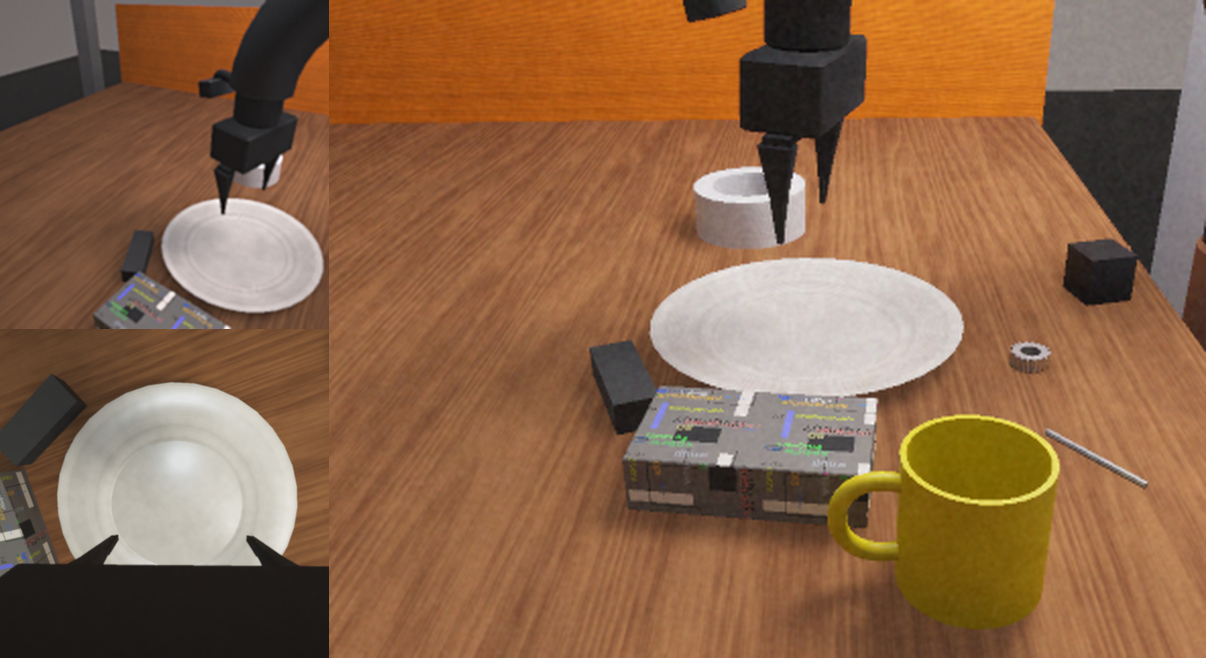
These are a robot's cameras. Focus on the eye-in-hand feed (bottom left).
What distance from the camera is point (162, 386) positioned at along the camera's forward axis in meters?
0.211

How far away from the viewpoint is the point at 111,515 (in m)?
0.254

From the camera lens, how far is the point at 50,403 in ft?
0.705

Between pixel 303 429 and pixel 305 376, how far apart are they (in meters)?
0.050

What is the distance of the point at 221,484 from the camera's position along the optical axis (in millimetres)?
238

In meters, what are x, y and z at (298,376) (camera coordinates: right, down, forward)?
(0.131, -0.114, 0.214)

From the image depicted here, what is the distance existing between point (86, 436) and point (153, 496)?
89 millimetres

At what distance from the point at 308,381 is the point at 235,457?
0.330 ft

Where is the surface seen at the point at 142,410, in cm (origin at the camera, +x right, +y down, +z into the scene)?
(-2.0, -8.0, 22.0)

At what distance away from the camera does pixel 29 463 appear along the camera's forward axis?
24.8 centimetres

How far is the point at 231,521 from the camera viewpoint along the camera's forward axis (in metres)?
0.245

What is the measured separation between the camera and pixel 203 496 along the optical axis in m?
0.242

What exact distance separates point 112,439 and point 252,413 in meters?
0.138

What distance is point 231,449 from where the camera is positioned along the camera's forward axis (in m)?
0.225

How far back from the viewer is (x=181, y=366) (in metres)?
0.221

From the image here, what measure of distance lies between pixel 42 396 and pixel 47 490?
98mm

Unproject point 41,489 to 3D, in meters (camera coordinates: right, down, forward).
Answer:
(-0.135, -0.004, 0.258)

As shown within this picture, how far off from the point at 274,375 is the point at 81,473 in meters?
0.215
